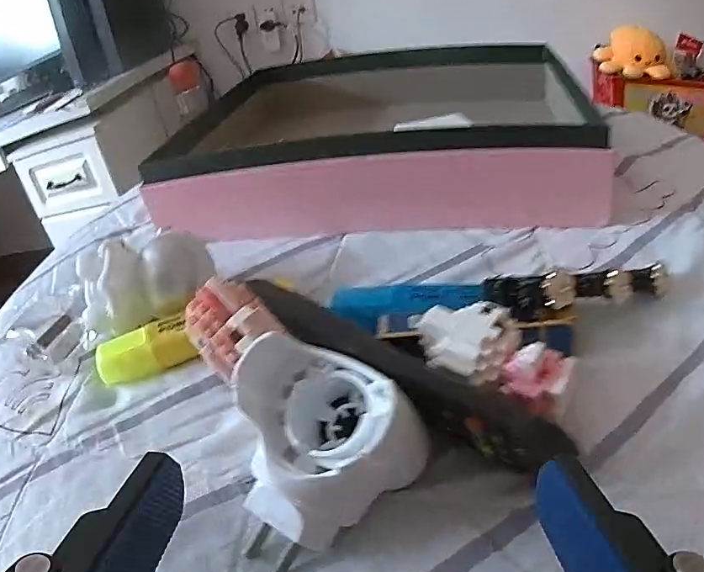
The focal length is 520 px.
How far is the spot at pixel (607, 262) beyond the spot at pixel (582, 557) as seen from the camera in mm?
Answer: About 157 millimeters
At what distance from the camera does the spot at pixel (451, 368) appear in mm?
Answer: About 162 millimeters
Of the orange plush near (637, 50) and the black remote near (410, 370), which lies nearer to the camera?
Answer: The black remote
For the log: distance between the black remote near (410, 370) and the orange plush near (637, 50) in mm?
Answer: About 1202 millimeters
